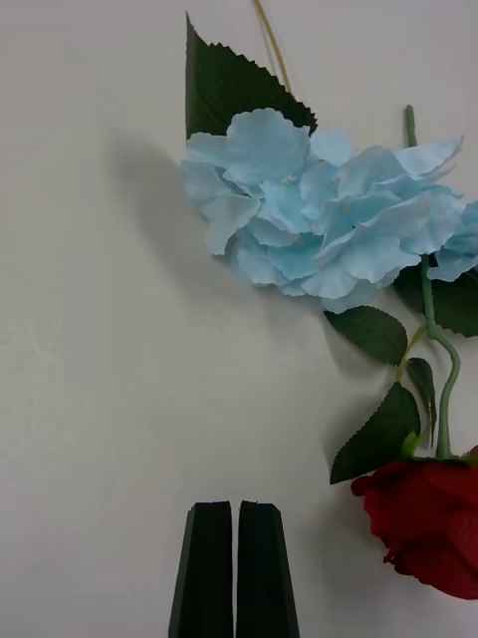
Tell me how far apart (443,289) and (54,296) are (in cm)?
24.9

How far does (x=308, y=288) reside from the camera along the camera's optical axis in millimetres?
240

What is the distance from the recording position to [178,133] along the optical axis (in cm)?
26.3

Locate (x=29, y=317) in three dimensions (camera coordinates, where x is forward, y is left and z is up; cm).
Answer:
(21.1, 11.3, 0.1)

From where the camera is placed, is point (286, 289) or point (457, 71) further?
point (457, 71)

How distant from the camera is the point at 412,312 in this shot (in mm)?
274

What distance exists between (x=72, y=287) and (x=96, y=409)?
0.070 meters

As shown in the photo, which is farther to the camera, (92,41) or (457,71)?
(457,71)

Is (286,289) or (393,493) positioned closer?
(393,493)

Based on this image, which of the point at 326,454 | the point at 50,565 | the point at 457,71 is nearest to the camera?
the point at 50,565

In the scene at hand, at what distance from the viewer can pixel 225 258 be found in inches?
9.81

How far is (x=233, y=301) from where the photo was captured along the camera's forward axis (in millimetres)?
243

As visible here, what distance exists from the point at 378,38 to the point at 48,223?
32.1 cm

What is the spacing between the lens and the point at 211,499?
0.213 meters

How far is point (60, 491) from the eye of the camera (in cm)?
19.5

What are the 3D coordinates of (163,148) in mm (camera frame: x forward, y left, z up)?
(257, 48, 113)

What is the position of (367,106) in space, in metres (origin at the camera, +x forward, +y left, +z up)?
(0.314, -0.106, 0.173)

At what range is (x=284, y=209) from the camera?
226mm

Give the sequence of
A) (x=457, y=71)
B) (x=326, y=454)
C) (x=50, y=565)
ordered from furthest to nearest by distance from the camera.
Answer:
(x=457, y=71), (x=326, y=454), (x=50, y=565)

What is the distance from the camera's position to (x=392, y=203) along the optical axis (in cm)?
21.9

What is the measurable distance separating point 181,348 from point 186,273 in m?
0.047

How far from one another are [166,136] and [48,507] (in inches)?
9.12

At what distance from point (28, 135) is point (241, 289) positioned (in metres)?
0.161
